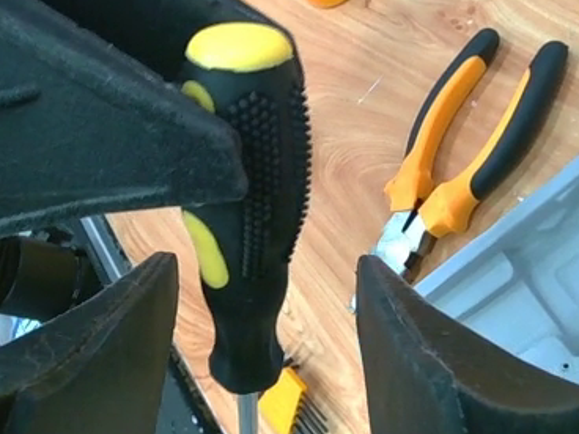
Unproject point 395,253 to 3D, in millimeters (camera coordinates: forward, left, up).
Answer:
(305, -53, -18)

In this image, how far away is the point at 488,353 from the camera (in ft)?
0.289

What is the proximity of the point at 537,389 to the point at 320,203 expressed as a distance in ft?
0.979

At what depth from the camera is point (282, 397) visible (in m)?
0.328

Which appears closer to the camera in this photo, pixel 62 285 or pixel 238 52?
pixel 238 52

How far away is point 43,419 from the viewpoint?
71mm

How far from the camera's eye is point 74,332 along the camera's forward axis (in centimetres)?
9.5

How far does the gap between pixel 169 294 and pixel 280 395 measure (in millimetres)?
204

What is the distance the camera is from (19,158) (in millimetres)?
105

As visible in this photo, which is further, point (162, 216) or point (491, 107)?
point (162, 216)

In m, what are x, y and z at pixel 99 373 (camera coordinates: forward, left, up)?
(0.091, 0.028, -0.023)

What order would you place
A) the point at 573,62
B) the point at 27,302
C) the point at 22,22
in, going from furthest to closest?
the point at 27,302 → the point at 573,62 → the point at 22,22

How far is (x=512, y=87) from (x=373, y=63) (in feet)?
0.309

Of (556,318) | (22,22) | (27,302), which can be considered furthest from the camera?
(27,302)

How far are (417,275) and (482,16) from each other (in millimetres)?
147

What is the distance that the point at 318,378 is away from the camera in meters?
0.334

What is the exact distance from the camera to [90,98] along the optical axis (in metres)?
0.094

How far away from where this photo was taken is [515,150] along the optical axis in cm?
28.1

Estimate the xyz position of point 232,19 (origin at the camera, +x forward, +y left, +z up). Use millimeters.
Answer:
(112, 11, 37)

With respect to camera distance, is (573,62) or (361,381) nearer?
(573,62)

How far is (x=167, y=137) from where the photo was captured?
0.312 feet

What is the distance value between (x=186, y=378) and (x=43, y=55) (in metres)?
0.338

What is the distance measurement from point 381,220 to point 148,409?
229 mm
